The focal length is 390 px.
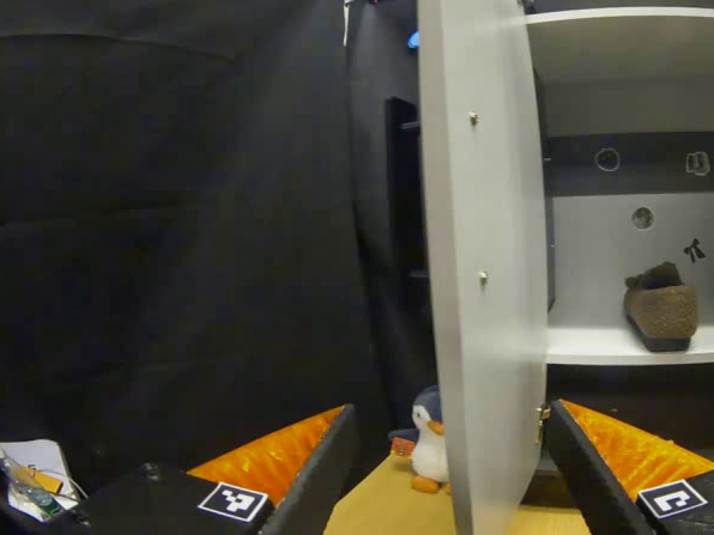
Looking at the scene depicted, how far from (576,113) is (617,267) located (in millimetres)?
308

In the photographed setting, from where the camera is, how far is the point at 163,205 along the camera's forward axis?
64.4 centimetres

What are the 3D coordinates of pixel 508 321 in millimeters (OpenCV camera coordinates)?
(98, 42, 237)

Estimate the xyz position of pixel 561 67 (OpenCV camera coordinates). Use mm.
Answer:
(289, -348, 444)

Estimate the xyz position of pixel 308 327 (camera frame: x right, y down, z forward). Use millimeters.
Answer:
(-116, 156, 877)

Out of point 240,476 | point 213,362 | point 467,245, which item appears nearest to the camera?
point 240,476

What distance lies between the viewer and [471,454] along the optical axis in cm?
19.0

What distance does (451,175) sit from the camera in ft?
0.514

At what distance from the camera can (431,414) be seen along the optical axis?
57.4 centimetres

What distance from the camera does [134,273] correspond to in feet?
2.024

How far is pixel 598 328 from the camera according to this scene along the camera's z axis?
40.5cm

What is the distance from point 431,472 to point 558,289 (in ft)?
1.431

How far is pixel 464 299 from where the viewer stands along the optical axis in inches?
6.77

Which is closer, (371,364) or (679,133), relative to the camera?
(679,133)

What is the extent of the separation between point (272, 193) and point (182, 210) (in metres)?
0.206

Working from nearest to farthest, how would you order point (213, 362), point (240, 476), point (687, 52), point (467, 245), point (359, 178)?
point (240, 476), point (467, 245), point (687, 52), point (213, 362), point (359, 178)

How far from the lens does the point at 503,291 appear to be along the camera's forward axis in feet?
0.744

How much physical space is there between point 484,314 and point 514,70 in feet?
0.763

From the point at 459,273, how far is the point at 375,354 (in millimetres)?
909

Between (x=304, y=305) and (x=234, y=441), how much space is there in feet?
1.287

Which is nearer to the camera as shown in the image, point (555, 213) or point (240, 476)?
point (240, 476)

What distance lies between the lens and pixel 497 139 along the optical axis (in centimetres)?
21.5

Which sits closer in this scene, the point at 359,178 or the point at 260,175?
the point at 260,175
